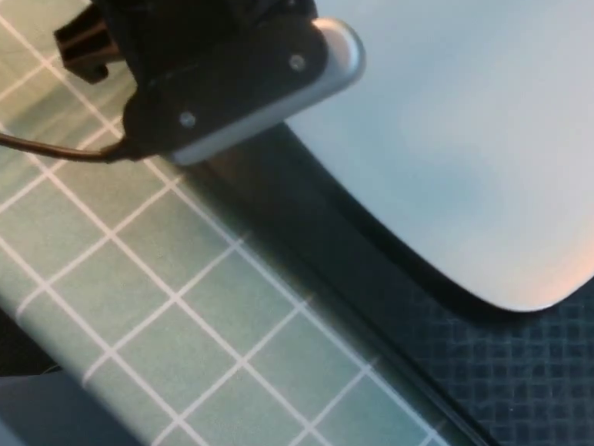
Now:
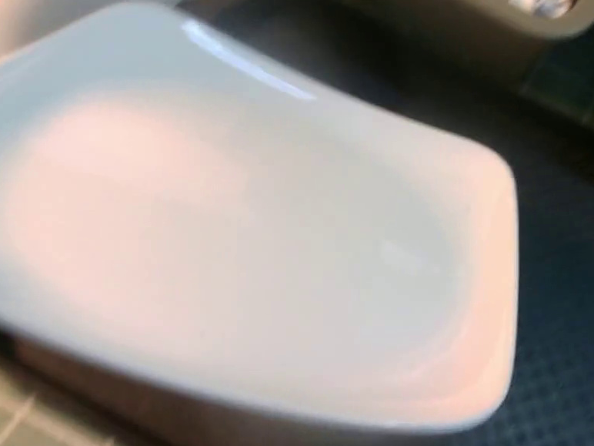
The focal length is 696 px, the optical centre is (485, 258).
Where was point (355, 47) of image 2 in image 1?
out of view
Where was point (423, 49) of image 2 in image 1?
out of view
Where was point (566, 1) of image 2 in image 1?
out of view
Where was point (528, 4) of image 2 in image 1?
out of view
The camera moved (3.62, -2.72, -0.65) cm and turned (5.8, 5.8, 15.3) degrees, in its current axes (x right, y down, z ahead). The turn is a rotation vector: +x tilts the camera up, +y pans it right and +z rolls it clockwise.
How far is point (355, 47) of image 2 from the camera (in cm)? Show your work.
Match in image 1: out of view, so can't triangulate
Depth by eye ≈ 49.1 cm
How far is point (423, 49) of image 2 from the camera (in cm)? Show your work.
Match in image 1: out of view, so can't triangulate
Depth by eye ≈ 49.4 cm
